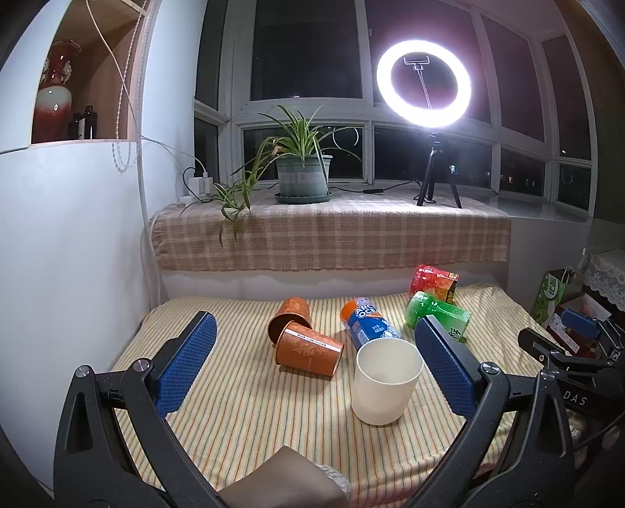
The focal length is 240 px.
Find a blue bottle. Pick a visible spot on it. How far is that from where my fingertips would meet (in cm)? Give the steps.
Where the fingertips would meet: pixel (312, 310), depth ≈ 13.1 cm
Blue bottle: pixel (370, 322), depth ≈ 34.5 cm
Ahead = object depth − fingertip depth = 34.5 − 13.1 = 21.4 cm
Right of the fingertips ≈ 8.6 cm
Down from the fingertips ≈ 7.8 cm
Total distance = √(ahead² + right² + down²) = √(21.4² + 8.6² + 7.8²) = 24.3 cm
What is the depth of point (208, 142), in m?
0.986
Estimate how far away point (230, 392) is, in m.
0.280
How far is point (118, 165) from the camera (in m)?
0.368
